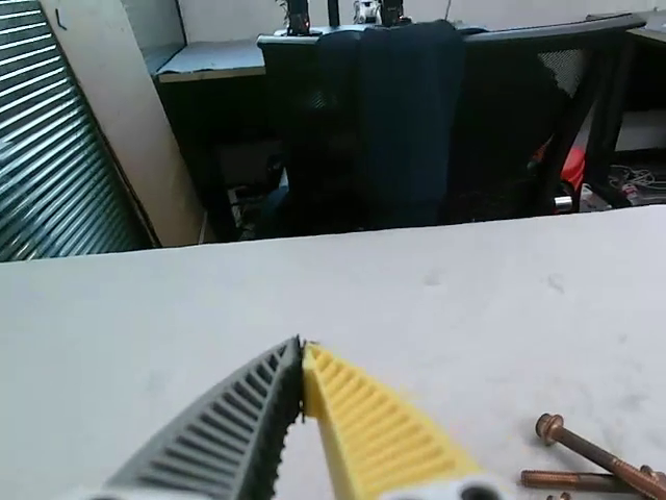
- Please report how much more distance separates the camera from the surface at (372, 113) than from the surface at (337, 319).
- 16.8 cm
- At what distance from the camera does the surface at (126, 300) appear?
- 48.5 cm
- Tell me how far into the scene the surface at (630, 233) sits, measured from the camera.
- 49.1 cm
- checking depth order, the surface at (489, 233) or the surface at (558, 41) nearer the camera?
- the surface at (489, 233)
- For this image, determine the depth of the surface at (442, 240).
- 52.0 cm
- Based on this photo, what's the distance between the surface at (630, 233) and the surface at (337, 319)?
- 32.2 cm
